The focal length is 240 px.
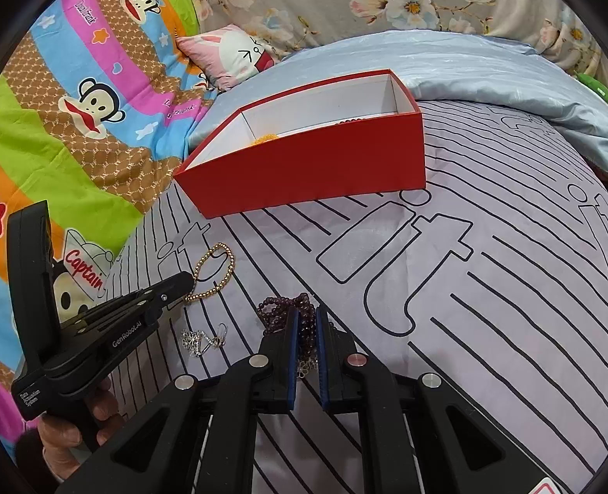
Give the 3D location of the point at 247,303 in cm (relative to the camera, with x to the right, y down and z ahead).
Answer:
(-4.0, 4.0, 16.6)

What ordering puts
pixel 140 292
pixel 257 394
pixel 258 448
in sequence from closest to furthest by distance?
pixel 257 394, pixel 258 448, pixel 140 292

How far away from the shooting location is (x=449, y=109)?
9.57 inches

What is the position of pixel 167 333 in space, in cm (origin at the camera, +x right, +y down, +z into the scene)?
(-11.8, 7.4, 17.4)

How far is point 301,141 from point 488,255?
0.488 ft

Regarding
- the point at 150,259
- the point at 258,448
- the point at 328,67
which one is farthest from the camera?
the point at 328,67

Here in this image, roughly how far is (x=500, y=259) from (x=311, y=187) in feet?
0.508

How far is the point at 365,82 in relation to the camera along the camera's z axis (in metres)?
0.257

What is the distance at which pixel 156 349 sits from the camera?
0.168 metres

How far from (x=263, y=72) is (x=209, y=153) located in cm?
78.2

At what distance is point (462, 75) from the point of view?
249 mm

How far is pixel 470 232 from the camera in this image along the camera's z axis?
0.135m

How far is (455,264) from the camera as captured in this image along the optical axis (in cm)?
12.7

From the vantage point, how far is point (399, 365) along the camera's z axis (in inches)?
4.19

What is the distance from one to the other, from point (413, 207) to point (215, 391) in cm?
16.8

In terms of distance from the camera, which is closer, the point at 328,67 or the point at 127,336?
the point at 127,336

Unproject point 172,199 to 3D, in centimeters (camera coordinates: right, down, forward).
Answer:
(-20.9, -7.7, 33.7)

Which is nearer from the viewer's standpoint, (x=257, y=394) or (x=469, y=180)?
(x=257, y=394)

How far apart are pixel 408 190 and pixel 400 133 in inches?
2.05

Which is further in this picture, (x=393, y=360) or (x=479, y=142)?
(x=479, y=142)

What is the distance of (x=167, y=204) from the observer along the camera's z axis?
333 mm

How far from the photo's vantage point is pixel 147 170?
43.2cm

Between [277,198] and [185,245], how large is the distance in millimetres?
116
